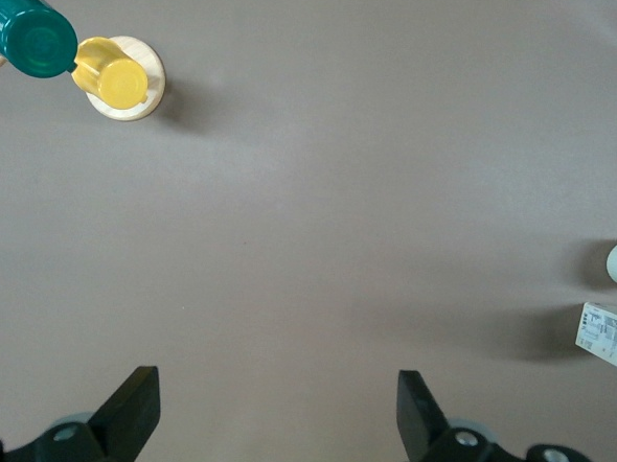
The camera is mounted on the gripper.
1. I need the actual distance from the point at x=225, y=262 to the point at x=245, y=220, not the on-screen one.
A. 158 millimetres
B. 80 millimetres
B
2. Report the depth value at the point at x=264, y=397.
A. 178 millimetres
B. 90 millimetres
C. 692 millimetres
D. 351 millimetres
C
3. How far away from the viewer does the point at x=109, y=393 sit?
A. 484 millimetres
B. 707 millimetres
B
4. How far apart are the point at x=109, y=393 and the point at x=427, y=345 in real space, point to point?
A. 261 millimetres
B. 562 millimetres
B
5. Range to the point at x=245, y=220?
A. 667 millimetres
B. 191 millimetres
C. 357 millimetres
A
